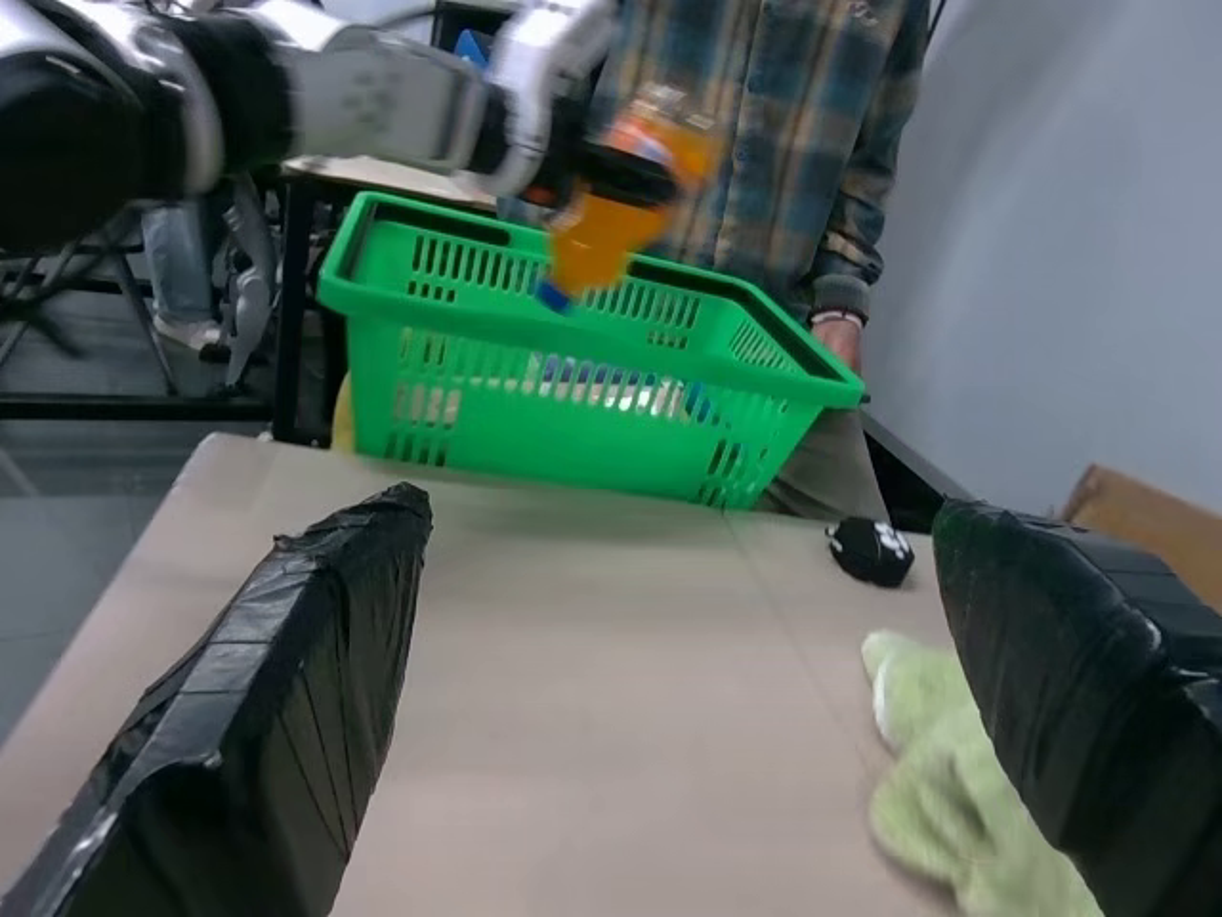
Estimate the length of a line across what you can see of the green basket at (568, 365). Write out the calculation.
Actual size ~ 34.6 cm
Edges: (350, 319), (815, 417)
Size in the image = sqrt((815 - 350)**2 + (417 - 319)**2) = 475 px
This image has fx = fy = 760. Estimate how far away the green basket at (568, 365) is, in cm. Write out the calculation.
Depth = focal length * actual size / size in the image = 760 * 34.6 / 475 = 55.4 cm
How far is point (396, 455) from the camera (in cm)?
54.3
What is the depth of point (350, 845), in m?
0.075
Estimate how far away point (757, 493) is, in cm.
60.6
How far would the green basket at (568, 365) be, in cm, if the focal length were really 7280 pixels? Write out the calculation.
Depth = focal length * actual size / size in the image = 7280 * 34.6 / 475 = 530.3 cm
